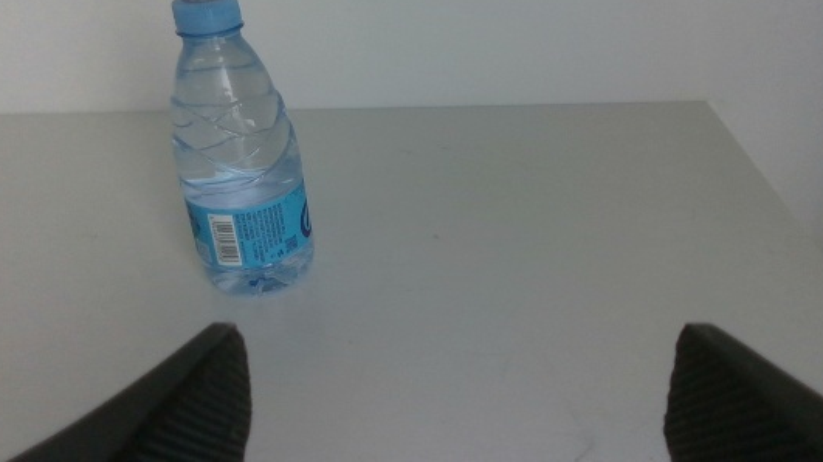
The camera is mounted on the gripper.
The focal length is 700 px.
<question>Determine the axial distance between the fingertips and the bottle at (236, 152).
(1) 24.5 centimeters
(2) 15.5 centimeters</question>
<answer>1</answer>
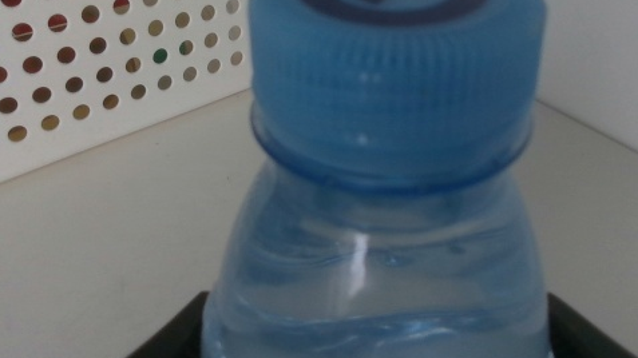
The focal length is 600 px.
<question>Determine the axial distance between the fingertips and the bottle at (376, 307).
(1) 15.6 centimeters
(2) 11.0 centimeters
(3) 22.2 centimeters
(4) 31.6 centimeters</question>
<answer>2</answer>
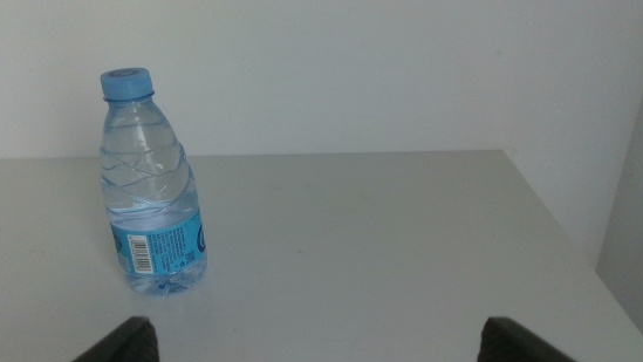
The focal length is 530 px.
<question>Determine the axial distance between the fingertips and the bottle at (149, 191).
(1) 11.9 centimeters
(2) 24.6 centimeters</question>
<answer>2</answer>
